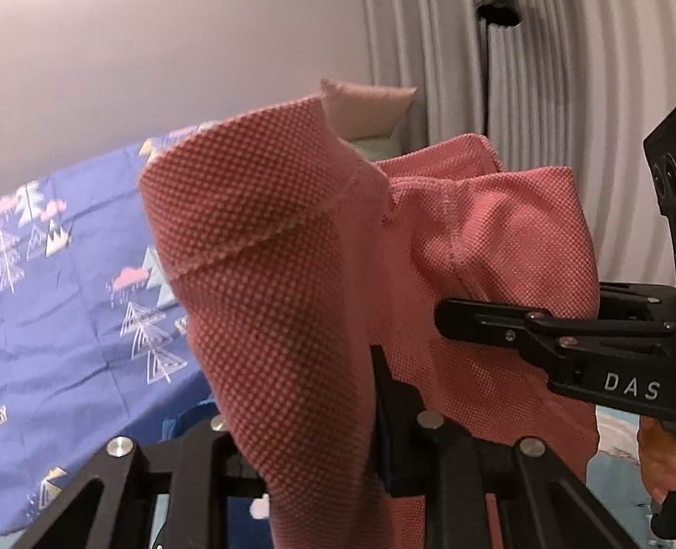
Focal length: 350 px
Q: Which object lies further away from the lens, the spot at <270, 67> or the spot at <223, 393>? Answer in a sentence.
A: That would be the spot at <270, 67>.
Q: In this photo, does the spot at <376, 64> lie less than 80cm from the point the shot was taken from?
A: no
Q: I want the one farther from the camera, the spot at <81, 120> or the spot at <390, 98>. Answer in a sentence.
A: The spot at <390, 98> is further away.
Q: Estimate how far from the lens the spot at <365, 145> is. Give it in cm. Answer in a sentence.
A: The spot at <365, 145> sits about 112.1cm away.
Q: Less than 200cm between the lens and the spot at <463, 107>?
A: yes
Q: In the actual world, the spot at <463, 107> is how far from the spot at <365, 145>? Give it in cm. Tell me briefly.
A: Best guess: 39.1cm.
Q: how far is the spot at <81, 120> from the spot at <390, 98> in real life
Give it in cm. Tell me briefly.
A: Looks like 98.7cm.
